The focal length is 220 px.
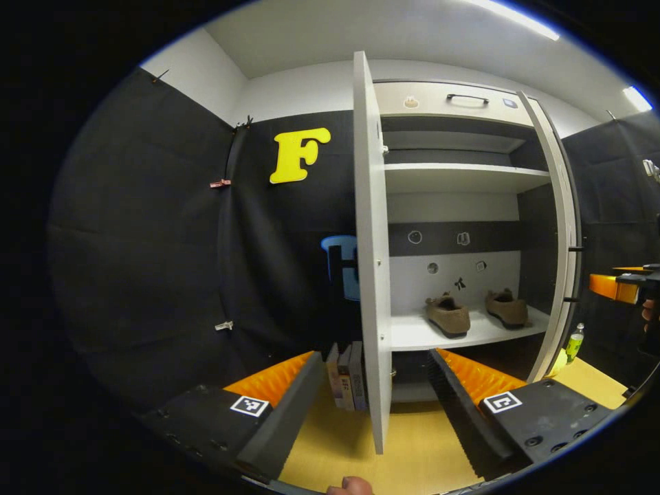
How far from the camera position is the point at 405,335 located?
1.579 ft

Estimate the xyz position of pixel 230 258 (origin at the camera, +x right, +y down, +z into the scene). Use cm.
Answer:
(-44.2, 5.0, 90.1)

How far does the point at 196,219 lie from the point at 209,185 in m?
0.184

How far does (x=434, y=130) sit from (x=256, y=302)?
996mm

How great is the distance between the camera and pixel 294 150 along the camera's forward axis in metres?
0.937

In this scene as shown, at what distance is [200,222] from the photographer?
0.791 metres

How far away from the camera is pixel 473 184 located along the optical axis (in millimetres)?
508

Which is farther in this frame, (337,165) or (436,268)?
(337,165)

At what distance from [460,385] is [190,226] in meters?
0.924

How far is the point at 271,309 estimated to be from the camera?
3.056ft

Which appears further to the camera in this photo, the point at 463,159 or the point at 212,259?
the point at 212,259

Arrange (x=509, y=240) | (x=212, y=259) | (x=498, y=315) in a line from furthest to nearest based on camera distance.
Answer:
(x=212, y=259) > (x=509, y=240) > (x=498, y=315)

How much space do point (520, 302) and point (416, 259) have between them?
36.9 centimetres

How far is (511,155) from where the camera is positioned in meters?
0.515

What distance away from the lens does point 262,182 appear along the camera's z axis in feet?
3.085

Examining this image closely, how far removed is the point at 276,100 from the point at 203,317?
1276mm

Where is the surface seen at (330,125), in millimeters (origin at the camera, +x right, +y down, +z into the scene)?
(-29, -678, 932)

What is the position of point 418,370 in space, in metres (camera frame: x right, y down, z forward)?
(0.253, 0.436, 0.542)

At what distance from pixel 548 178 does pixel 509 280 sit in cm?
44.0

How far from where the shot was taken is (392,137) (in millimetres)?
554

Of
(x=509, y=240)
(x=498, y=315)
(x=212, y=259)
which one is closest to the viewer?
(x=498, y=315)

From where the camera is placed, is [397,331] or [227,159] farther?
[227,159]

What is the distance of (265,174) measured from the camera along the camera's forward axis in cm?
94.0
